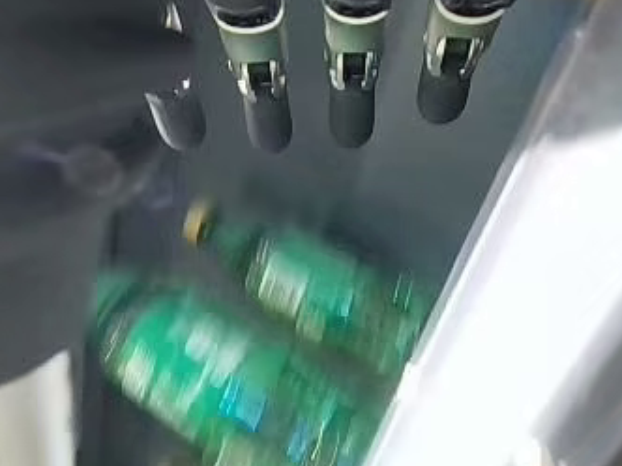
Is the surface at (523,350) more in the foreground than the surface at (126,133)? No.
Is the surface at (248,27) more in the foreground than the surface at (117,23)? No.
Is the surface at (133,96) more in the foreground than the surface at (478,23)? Yes.
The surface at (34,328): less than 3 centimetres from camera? No.
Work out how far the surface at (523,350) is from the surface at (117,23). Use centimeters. 14.4
